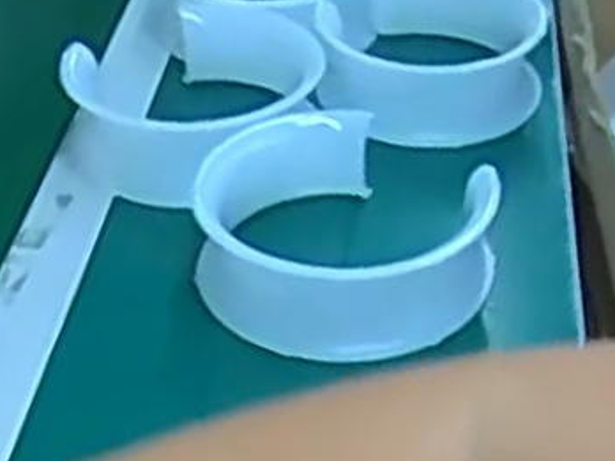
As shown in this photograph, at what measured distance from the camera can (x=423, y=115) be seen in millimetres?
770

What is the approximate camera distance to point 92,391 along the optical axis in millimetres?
681

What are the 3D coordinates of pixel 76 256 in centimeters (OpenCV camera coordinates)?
(-11.5, 1.3, 67.8)

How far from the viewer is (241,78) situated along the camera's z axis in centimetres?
81.9

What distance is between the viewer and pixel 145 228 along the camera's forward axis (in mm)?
717

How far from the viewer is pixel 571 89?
2.664ft

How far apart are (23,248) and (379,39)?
285mm

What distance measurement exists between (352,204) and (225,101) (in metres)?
0.150

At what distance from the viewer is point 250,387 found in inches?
27.73

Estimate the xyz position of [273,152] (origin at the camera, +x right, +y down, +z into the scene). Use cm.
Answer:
(-1.7, -4.0, 68.5)

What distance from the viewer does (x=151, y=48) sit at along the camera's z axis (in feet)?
2.860

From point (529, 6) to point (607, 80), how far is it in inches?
4.65

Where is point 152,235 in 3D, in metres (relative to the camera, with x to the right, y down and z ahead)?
(-0.081, 0.003, 0.714)

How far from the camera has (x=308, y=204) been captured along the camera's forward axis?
70.8 cm

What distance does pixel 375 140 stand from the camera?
76.6 centimetres
